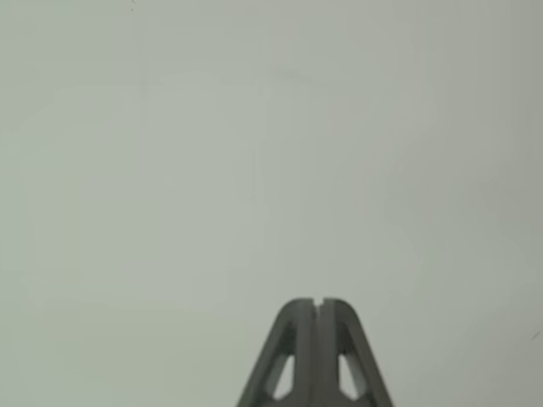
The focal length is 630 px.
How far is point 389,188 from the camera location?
22.55 inches

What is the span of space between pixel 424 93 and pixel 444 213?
11.5 cm

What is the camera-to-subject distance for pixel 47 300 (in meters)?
0.621

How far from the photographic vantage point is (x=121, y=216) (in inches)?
23.24

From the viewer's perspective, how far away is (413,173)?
0.567 meters

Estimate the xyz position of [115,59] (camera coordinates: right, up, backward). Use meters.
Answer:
(-0.130, 0.118, -0.543)

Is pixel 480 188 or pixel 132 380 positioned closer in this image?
pixel 480 188

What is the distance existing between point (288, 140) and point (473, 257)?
0.216m

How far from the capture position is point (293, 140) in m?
0.560

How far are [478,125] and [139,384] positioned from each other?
0.433 meters

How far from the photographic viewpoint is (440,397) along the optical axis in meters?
0.650

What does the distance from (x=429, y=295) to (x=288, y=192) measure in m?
0.180

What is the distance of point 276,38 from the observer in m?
0.532

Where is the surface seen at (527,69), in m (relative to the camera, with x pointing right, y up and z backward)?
(0.221, 0.117, -0.534)

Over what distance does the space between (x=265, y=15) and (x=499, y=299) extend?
35.3cm

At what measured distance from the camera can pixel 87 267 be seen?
60.8 cm

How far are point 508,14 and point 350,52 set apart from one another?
136 millimetres

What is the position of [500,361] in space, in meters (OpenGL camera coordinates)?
(0.246, -0.170, -0.633)

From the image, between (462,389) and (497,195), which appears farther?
(462,389)

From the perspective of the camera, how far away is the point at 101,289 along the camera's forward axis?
61.6cm

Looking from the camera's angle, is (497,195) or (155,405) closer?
(497,195)
